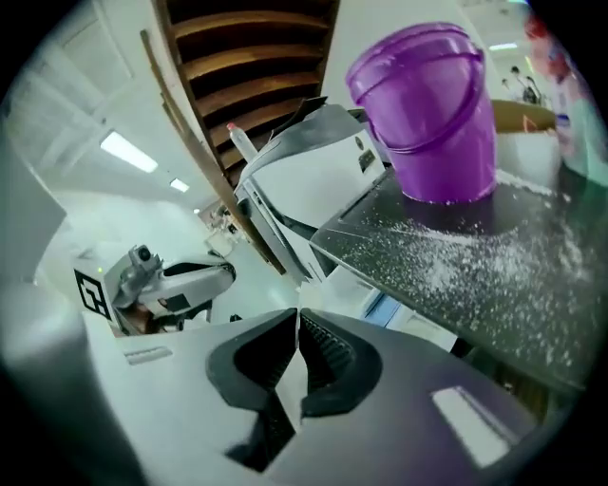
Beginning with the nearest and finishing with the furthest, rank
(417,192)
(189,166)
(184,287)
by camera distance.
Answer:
(184,287) < (417,192) < (189,166)

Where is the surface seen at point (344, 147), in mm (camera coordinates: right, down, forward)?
(124, -274, 374)

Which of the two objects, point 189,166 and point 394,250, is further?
point 189,166

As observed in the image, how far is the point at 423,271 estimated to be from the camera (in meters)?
0.08

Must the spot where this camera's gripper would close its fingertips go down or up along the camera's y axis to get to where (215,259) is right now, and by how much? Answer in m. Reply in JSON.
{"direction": "up", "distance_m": 0.029}

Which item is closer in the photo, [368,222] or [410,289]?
[410,289]

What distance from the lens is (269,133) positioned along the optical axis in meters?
1.30

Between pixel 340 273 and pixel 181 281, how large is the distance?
0.19 m

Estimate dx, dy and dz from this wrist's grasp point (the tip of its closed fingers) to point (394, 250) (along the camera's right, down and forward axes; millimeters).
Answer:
(88, -44, 7)

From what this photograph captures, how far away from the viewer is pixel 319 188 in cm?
39.6

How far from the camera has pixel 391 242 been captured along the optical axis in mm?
121

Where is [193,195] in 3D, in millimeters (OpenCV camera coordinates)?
(-2996, -1230, 3298)

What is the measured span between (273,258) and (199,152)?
1.32 m

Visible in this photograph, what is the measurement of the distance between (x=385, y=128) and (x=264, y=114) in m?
1.43

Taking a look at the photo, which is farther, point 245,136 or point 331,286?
point 245,136

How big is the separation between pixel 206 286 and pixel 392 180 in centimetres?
31.2

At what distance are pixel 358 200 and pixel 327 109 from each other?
1.196 feet

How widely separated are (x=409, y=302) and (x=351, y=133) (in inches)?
20.37

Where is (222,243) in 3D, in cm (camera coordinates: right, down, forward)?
(-223.4, 10.6, 372.7)

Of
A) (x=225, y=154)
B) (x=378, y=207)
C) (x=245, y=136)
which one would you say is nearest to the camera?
(x=378, y=207)

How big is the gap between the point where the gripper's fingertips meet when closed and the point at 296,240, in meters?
0.46

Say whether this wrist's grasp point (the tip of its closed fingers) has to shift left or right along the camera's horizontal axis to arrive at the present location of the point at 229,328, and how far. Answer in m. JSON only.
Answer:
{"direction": "left", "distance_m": 0.032}

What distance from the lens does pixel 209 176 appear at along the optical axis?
114.3 cm

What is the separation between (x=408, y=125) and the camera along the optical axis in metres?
0.10

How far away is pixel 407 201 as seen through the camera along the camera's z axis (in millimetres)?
156

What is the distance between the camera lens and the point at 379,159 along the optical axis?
1.730 feet

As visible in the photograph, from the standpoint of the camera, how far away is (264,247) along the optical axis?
152.5cm
